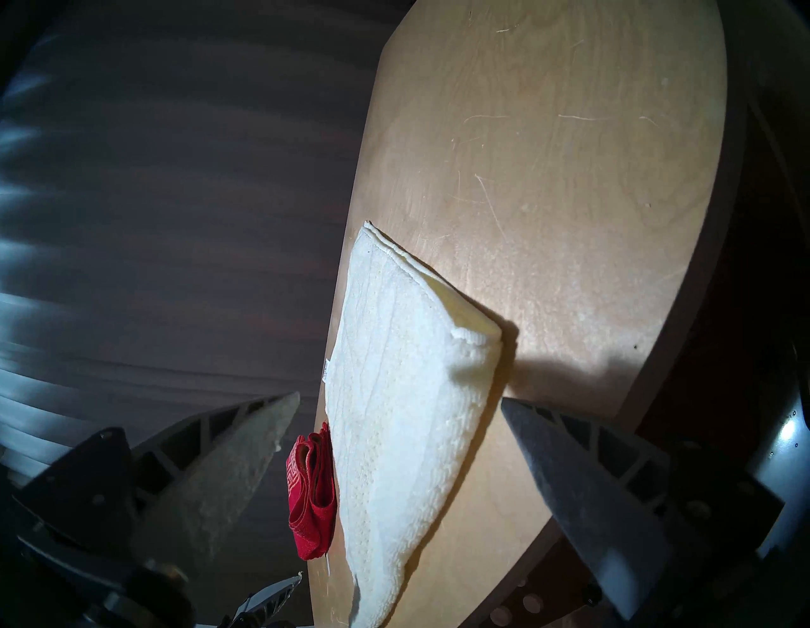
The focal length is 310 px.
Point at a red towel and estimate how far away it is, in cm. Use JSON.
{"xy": [310, 478], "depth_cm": 46.6}
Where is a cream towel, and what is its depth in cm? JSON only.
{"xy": [414, 356], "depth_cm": 19.8}
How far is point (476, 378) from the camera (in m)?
0.135
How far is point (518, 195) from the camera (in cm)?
13.6
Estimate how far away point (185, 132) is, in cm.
85.9
